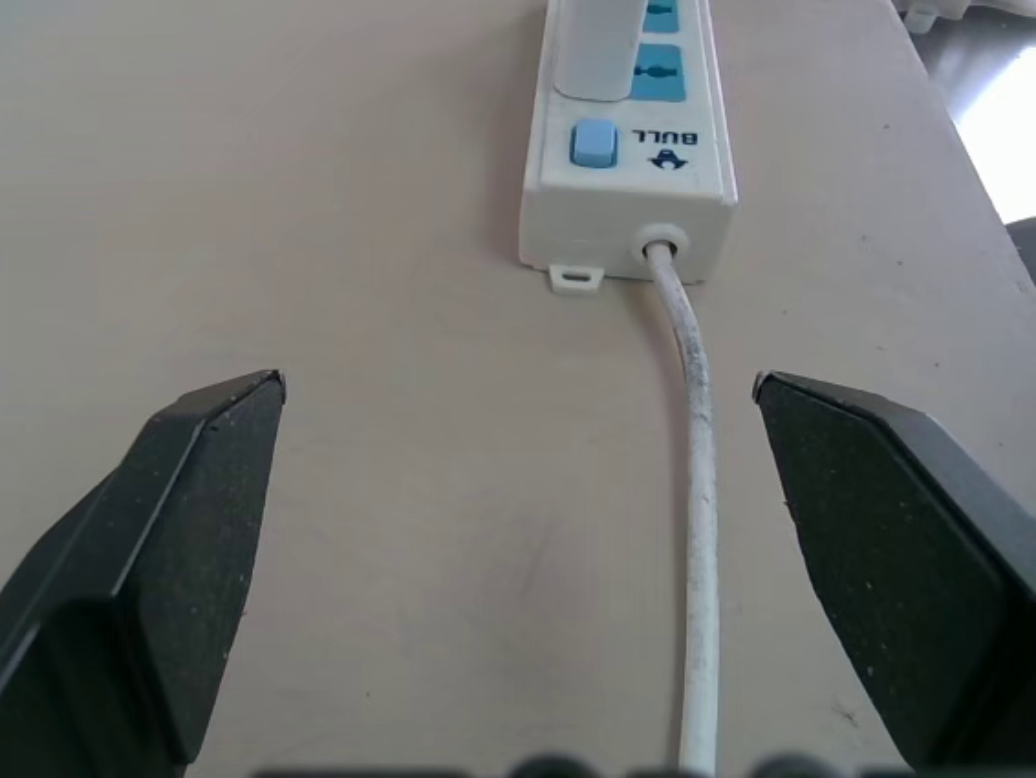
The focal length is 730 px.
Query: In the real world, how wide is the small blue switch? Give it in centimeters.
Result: 1.2 centimetres
